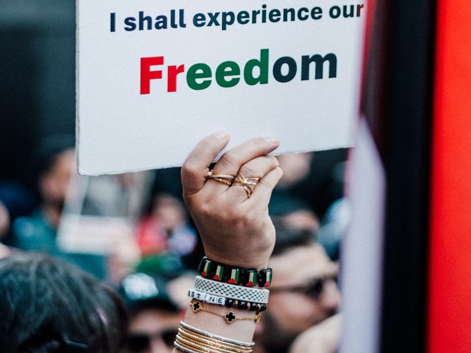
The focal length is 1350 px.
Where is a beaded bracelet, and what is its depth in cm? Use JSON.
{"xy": [225, 301], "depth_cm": 113.6}
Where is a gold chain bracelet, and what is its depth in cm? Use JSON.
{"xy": [224, 316], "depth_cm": 113.4}
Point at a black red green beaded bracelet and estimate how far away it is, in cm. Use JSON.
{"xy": [235, 274], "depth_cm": 114.7}
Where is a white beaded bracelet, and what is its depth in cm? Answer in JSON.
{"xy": [231, 290], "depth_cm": 114.1}
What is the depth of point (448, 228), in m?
1.280
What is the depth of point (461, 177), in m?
1.274
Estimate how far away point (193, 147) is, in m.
1.237
